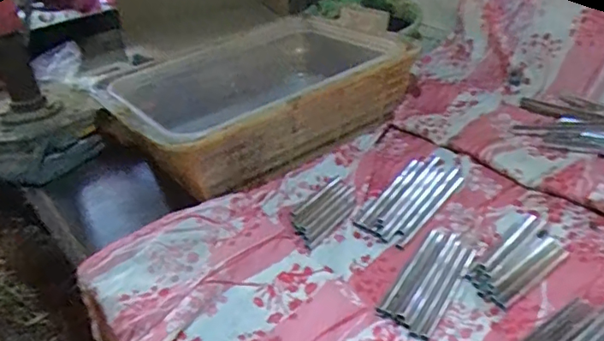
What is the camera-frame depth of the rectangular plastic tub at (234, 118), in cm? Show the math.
Edge pixels: (121, 141), (406, 39)
Actual size across the line of sight ≈ 42.1 cm
Apparent size = √((406 − 121)² + (141 − 39)²) = 303 px
Focal length ≈ 550 px
Distance from the camera = focal length × actual size ÷ apparent size = 550 × 42.1 ÷ 303 = 76.4 cm
